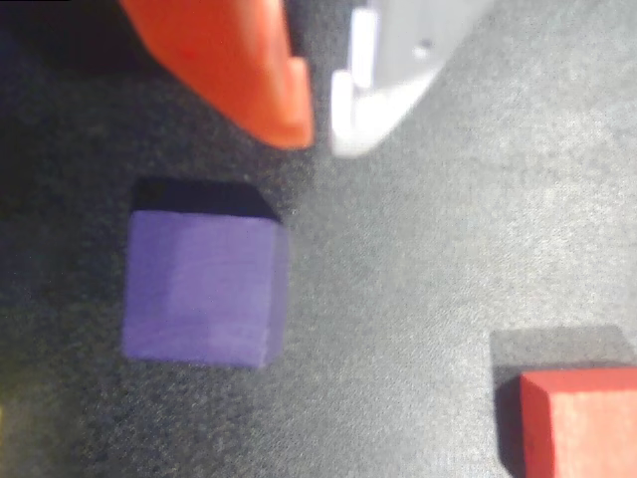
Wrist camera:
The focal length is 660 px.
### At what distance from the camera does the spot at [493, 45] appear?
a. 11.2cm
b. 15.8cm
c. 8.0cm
b

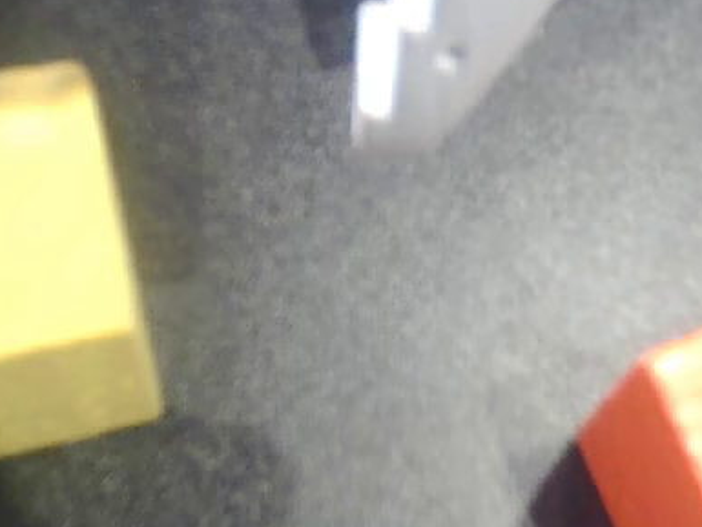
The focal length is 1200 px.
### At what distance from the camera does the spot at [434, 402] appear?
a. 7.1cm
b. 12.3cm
b

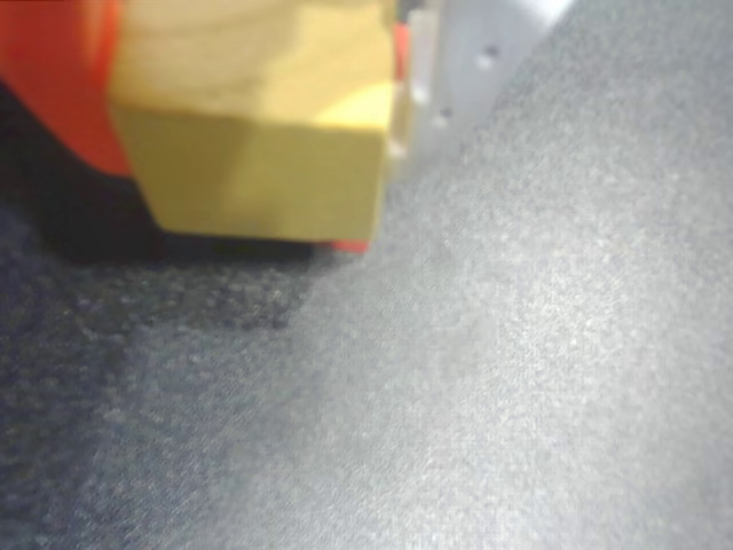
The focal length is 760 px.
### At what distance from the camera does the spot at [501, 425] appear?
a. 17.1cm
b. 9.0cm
b

